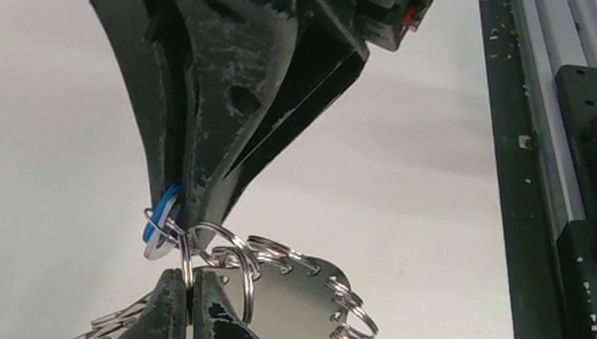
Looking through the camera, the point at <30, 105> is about 0.425 m away.
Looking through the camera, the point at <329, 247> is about 0.356 m away.
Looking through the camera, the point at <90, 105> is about 0.430 m away.
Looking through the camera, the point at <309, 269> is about 0.198 m away.
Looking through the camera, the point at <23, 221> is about 0.342 m away.
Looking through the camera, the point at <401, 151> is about 0.428 m away.
